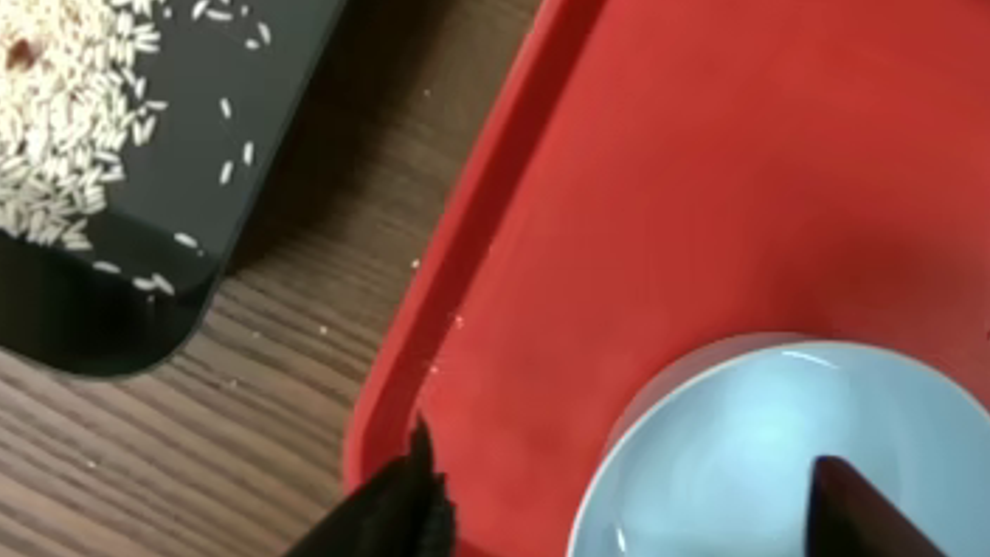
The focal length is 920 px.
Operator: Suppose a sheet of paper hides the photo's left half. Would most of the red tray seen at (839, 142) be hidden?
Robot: no
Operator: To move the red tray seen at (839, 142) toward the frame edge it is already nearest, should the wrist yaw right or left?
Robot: left
